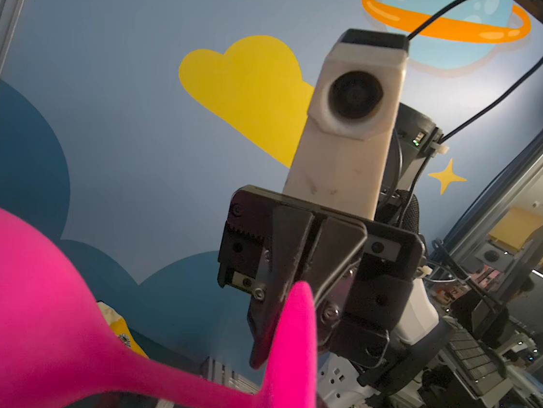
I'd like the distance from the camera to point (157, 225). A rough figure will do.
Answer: Approx. 717mm
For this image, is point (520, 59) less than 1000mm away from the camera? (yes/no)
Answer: Yes
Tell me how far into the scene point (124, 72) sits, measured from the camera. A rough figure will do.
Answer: Approx. 615mm
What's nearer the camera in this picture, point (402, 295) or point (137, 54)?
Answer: Point (402, 295)
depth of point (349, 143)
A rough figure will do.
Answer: Approx. 176mm
